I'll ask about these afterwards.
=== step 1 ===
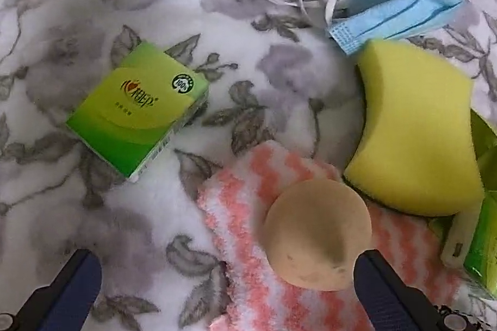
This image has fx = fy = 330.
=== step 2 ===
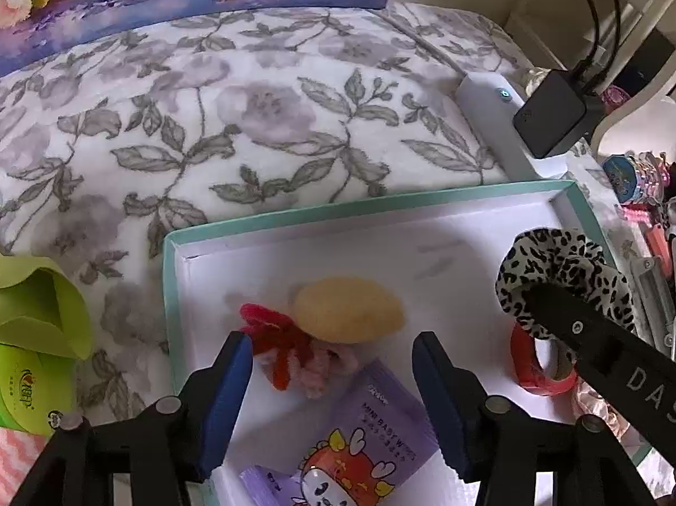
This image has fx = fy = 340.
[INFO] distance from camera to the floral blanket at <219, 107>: 229 millimetres
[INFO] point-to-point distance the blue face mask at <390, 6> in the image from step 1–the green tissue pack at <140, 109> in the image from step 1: 147 millimetres
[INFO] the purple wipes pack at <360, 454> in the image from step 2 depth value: 135 millimetres
